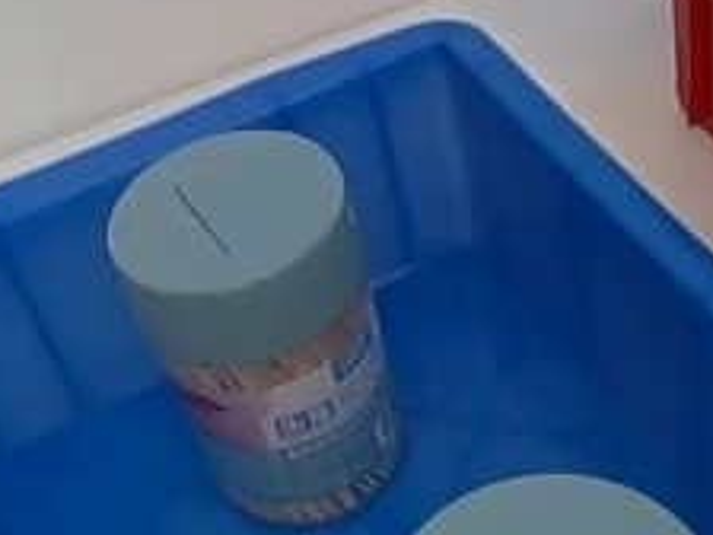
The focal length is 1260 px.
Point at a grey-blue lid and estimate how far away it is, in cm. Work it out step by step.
Position in the image: (233, 234)
Opposite edges: (125, 285), (351, 210)
Span in the image = sqrt((351 - 125)^2 + (285 - 210)^2) = 238 px
Actual span: about 4.5 cm
Depth = focal length * actual span / span in the image = 1260 * 4.5 / 238 = 23.8 cm
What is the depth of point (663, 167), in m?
0.376
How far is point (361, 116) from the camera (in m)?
0.312
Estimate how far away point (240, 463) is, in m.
0.272
